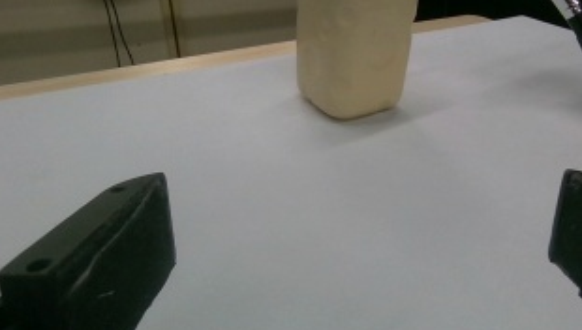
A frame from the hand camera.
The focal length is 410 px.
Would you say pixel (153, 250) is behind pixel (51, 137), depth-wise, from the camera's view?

No

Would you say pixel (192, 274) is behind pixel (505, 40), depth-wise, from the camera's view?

No

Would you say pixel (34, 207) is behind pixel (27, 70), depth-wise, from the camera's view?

No

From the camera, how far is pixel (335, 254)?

Around 230 millimetres

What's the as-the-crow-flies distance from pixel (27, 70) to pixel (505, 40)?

Around 1359 millimetres

